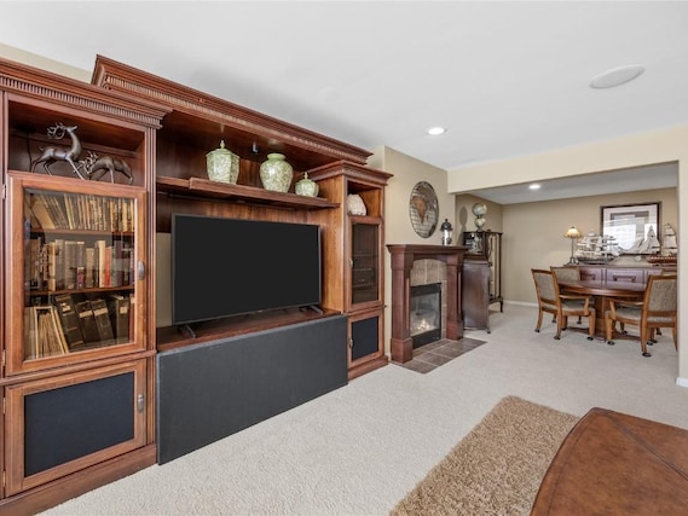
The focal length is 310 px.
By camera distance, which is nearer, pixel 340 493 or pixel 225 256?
pixel 340 493

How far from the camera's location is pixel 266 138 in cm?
227

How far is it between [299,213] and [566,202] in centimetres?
627

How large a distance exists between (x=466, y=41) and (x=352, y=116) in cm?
114

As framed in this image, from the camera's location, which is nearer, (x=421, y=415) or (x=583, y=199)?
(x=421, y=415)

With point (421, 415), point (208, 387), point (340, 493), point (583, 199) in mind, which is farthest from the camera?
point (583, 199)

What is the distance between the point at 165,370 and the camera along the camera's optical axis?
1.75 meters

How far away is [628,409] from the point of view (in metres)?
2.45

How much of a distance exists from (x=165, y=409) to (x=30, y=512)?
2.08ft

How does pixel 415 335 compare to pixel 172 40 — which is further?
pixel 415 335

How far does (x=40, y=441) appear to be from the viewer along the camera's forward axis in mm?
1425

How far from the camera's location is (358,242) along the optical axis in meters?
3.14

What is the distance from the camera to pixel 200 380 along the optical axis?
188cm

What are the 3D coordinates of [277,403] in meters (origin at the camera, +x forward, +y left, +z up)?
(2.27, 0.49, -1.07)

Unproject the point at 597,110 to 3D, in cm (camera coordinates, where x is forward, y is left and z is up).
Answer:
(260, -209, 122)

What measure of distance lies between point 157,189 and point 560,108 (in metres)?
3.16

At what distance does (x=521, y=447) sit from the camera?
1904 millimetres

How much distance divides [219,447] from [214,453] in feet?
0.19

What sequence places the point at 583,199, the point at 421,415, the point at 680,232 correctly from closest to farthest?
1. the point at 421,415
2. the point at 680,232
3. the point at 583,199

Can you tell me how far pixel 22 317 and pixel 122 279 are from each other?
1.39 ft

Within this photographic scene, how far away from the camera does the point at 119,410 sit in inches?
64.1

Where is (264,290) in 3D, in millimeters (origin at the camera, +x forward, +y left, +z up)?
(2404, 630, -256)

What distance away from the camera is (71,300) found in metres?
1.60
